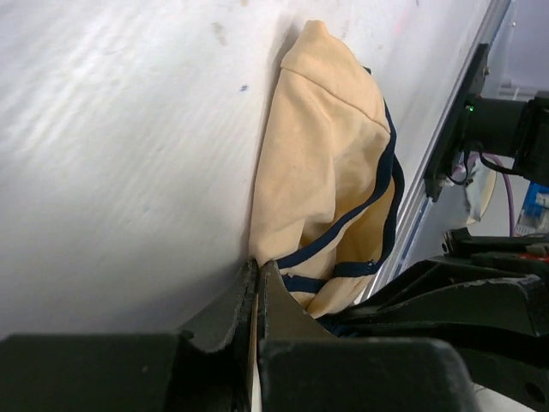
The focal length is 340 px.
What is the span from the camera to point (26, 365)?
0.031m

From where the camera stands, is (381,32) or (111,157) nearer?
(111,157)

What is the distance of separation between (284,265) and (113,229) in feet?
0.253

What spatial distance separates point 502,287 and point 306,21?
0.135 meters

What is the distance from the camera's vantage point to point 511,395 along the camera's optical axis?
14.3 cm

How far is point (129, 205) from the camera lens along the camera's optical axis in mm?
95

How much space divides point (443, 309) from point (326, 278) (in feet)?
0.195

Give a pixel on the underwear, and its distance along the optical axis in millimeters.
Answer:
[330, 164], 141 millimeters

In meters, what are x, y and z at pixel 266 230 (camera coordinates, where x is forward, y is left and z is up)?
(0.138, 0.006, -0.009)

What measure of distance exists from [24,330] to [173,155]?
0.059m

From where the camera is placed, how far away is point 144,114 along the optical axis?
9.1cm

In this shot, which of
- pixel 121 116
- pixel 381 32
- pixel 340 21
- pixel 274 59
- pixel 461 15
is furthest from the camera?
pixel 461 15

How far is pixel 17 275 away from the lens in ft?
0.254

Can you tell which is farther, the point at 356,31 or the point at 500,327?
the point at 356,31

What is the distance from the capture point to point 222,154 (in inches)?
4.68

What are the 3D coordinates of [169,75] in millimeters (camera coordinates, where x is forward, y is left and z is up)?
(94, 31, 38)

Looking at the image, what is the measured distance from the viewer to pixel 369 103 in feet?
0.479

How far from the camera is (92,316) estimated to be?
0.314ft
